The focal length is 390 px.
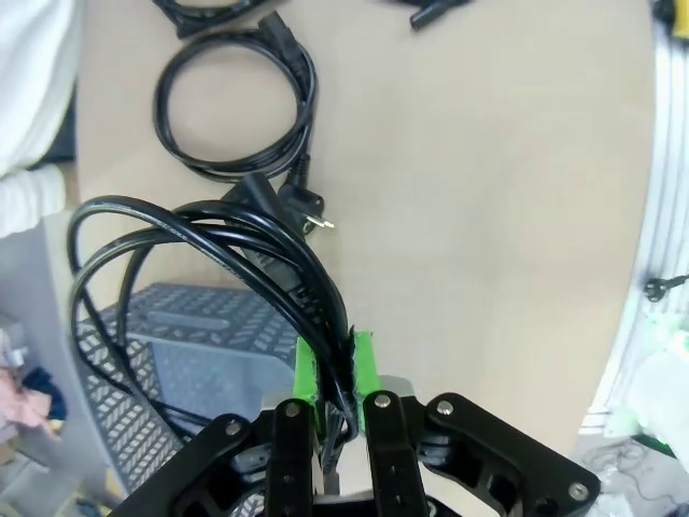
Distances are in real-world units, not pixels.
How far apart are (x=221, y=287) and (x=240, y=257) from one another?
0.887ft

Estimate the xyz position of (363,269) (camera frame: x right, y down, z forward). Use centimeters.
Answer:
(1.6, 0.6, 35.4)

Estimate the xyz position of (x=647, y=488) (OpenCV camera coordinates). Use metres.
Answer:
(1.689, 1.256, 1.429)

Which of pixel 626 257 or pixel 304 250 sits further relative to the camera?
pixel 626 257

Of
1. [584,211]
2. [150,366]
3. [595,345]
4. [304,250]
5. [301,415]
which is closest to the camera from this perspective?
[301,415]

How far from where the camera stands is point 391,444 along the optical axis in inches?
3.37

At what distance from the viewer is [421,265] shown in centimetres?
34.6

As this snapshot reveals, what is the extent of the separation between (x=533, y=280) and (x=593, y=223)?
80 mm

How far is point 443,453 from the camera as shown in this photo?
97 millimetres

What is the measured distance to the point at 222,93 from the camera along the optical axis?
321 millimetres

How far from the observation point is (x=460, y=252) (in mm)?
337

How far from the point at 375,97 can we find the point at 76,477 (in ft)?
10.51

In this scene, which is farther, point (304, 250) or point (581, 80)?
point (581, 80)

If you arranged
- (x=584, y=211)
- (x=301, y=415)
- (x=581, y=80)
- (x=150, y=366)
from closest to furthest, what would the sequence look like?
(x=301, y=415) < (x=581, y=80) < (x=584, y=211) < (x=150, y=366)

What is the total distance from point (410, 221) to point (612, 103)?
0.729 ft

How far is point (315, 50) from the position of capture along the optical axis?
0.983 ft

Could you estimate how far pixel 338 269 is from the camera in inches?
14.07

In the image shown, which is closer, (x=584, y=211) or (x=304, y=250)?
(x=304, y=250)

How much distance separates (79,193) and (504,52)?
465 mm

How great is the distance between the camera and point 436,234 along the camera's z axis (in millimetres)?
335

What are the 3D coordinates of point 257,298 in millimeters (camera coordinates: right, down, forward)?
(-81, 32, 353)

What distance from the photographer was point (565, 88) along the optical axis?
0.28 meters
